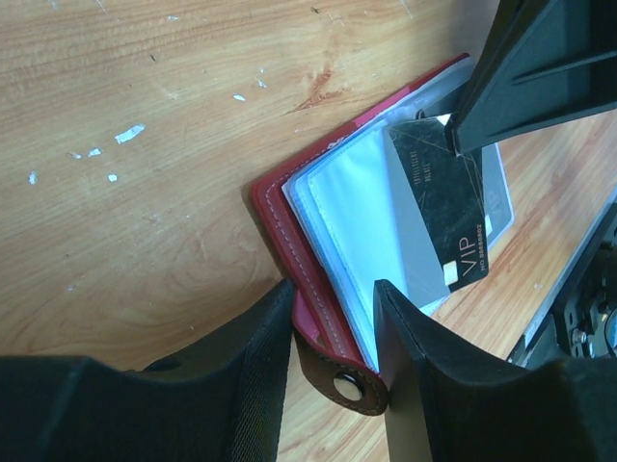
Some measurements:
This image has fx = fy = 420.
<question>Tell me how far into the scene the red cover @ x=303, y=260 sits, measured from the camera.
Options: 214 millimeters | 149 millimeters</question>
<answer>149 millimeters</answer>
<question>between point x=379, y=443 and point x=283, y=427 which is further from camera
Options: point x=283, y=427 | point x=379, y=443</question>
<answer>point x=379, y=443</answer>
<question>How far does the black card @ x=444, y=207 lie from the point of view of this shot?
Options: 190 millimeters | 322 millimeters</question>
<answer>190 millimeters</answer>
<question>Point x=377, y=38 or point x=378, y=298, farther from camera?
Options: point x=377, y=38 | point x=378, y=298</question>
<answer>point x=377, y=38</answer>
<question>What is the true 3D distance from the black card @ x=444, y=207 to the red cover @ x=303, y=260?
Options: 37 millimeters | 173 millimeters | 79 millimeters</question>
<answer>79 millimeters</answer>
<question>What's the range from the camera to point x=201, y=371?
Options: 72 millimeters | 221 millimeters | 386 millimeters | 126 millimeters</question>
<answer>72 millimeters</answer>
